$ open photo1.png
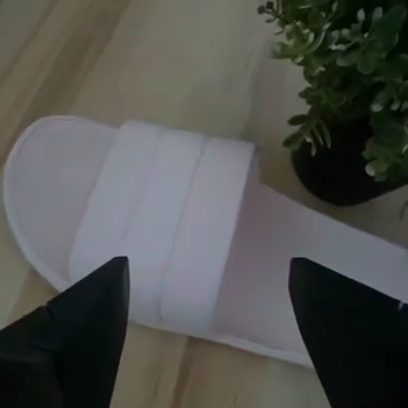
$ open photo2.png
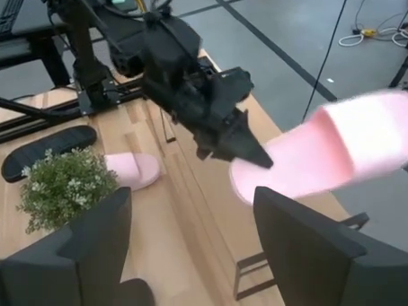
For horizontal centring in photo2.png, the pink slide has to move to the left.
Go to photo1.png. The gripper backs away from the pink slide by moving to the right.
